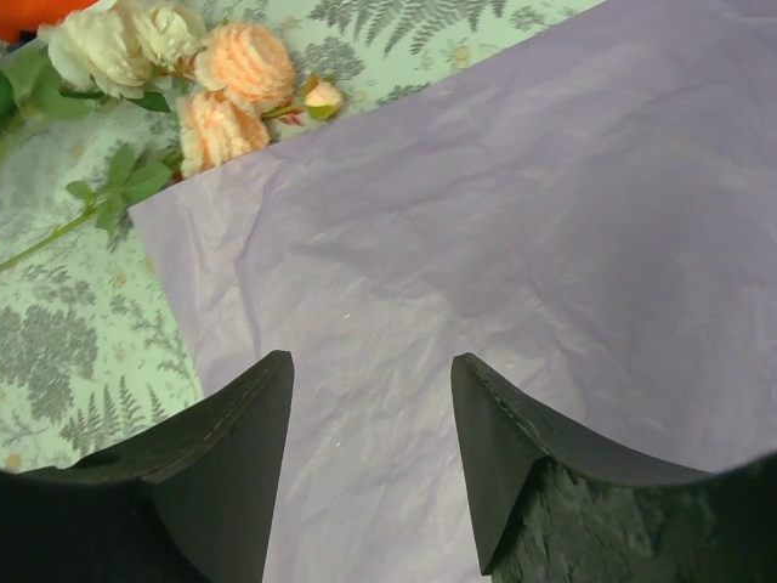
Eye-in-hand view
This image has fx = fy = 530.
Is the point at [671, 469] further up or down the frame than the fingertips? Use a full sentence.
The point at [671, 469] is further down in the frame.
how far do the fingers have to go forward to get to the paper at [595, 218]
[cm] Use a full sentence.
The forward offset of the paper at [595, 218] from the gripper's fingertips along the gripper's pointing direction is 17 centimeters.
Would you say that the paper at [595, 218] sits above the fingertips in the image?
Yes.
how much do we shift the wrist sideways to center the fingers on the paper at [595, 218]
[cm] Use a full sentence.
Seen from the wrist camera, the paper at [595, 218] is offset from the fingertips by 14 centimeters to the right.
